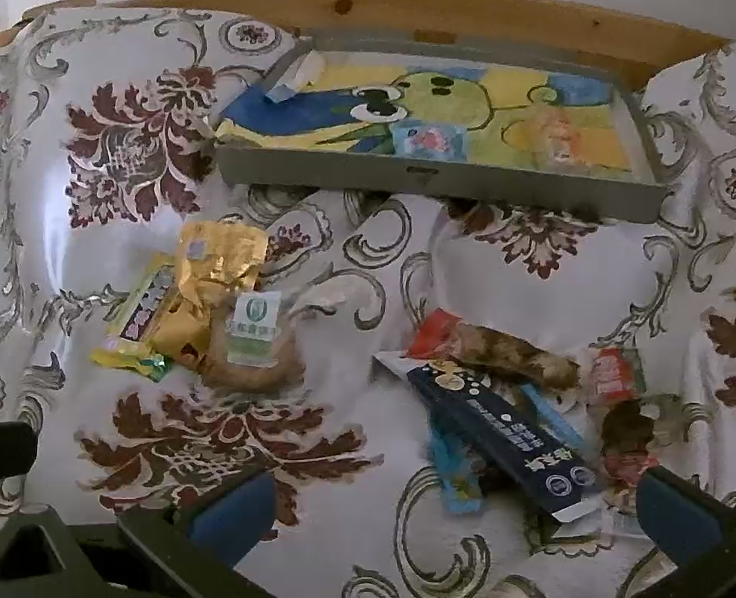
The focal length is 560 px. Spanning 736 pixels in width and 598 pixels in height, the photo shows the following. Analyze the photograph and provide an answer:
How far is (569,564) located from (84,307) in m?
0.356

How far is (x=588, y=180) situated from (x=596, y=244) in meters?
0.048

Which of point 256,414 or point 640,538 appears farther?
point 256,414

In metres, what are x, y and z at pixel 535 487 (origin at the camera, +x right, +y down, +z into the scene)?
(0.073, 0.083, 0.228)

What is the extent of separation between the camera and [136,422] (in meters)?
0.308

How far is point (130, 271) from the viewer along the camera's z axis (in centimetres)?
40.1

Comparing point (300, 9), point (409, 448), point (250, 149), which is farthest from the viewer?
point (300, 9)

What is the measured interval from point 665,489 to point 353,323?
0.277 meters

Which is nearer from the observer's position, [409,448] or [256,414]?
[409,448]

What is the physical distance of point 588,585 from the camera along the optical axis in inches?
7.47

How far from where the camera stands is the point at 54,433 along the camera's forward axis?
0.276m

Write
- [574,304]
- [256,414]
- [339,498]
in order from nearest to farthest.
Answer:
[339,498], [256,414], [574,304]

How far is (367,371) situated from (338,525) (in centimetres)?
12.1

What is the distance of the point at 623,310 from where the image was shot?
1.170 feet

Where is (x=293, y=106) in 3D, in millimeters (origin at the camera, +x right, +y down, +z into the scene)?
(-78, -190, 527)

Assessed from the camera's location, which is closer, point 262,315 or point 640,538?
point 640,538

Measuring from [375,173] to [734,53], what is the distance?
15.18 inches

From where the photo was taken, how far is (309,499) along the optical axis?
0.249 m

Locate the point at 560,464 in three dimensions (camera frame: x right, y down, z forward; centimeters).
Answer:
(8.9, 7.7, 24.1)

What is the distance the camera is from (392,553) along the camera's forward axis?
24.0 cm

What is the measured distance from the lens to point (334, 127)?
0.501 metres

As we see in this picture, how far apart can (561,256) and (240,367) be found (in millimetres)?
226

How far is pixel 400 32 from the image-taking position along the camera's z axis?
0.591 meters
